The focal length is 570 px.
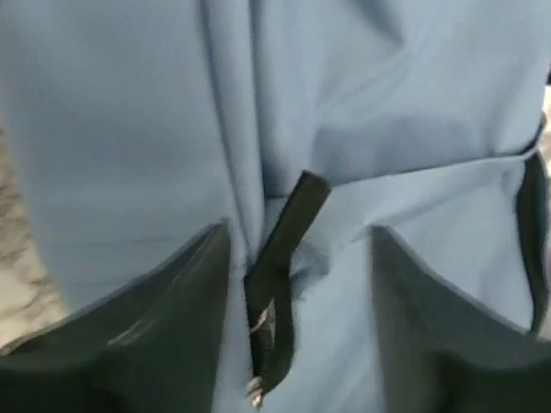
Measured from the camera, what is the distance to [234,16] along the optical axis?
0.547 feet

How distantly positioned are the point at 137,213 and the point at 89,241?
18mm

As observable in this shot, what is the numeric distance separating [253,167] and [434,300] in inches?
4.02

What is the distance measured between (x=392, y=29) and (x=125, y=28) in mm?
115

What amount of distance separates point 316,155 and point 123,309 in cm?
15.1

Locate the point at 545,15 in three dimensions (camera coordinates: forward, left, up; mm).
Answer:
(300, -152, 107)

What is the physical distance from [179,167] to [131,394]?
0.367 ft

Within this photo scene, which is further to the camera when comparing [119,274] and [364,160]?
[364,160]

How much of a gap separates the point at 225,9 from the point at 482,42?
168 mm

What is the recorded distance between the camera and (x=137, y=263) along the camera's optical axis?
0.601 feet

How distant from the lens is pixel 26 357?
2.77 inches

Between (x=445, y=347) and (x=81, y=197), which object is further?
(x=81, y=197)

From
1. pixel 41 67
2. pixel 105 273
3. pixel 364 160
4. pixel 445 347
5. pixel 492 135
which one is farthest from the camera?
pixel 492 135

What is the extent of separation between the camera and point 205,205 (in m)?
0.182

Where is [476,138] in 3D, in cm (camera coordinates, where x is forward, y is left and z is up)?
(29.9, -10.9, 3.7)

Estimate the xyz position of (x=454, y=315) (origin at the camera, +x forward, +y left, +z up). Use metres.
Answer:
(0.086, -0.027, -0.017)

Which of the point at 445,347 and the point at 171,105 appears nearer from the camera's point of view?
the point at 445,347

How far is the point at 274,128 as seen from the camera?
19.7cm

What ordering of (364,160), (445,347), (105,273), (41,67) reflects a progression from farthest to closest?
1. (364,160)
2. (105,273)
3. (41,67)
4. (445,347)

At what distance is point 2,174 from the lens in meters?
0.218

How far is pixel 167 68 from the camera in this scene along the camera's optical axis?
0.547 ft

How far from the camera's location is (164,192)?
17.9 centimetres

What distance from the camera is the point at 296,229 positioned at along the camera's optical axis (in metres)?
0.193
